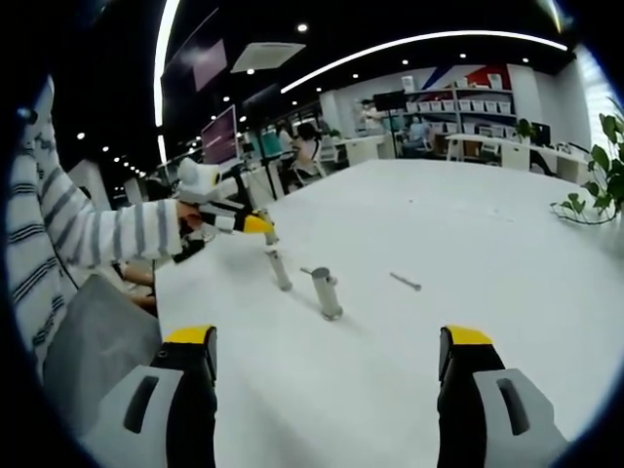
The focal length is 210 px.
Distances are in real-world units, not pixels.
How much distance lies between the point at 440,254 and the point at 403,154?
14.473 ft

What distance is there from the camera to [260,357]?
0.194 meters

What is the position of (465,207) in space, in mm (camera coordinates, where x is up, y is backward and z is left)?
(72, -389, -330)

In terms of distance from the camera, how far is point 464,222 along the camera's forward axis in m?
0.336

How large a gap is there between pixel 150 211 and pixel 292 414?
14.21 inches

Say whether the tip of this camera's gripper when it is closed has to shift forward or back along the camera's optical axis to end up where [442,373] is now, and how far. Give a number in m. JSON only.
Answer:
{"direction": "back", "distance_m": 0.056}

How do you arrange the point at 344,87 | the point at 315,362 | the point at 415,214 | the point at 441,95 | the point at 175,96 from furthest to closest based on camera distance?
the point at 344,87
the point at 441,95
the point at 175,96
the point at 415,214
the point at 315,362

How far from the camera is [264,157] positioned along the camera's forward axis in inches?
73.30

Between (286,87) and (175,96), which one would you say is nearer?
(175,96)

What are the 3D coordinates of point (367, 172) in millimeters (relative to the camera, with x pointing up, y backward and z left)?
(293, -866, -200)

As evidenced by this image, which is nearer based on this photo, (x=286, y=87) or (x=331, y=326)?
(x=331, y=326)

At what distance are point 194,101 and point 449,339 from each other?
497.3 centimetres

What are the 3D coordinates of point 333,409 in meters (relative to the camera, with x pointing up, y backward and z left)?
(-0.145, -0.132, -0.010)

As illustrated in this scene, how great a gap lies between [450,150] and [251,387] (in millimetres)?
3366

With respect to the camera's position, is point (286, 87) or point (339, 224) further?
point (286, 87)

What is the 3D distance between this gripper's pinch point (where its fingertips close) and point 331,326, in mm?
100

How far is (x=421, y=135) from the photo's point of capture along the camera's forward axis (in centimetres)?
381.1

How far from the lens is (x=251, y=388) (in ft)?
0.522

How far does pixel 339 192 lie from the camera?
0.668 metres

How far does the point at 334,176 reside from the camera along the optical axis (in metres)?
0.890

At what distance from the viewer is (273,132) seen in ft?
5.816

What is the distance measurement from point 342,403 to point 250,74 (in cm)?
488.8

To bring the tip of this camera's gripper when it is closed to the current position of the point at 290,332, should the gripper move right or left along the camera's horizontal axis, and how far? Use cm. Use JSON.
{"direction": "left", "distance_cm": 4.1}

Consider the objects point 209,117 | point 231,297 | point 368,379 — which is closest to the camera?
point 368,379

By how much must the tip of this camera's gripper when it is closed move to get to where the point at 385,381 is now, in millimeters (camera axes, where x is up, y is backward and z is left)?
(-65, -19, -52)

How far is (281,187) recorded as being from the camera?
2.330 m

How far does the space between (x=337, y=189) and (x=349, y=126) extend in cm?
549.2
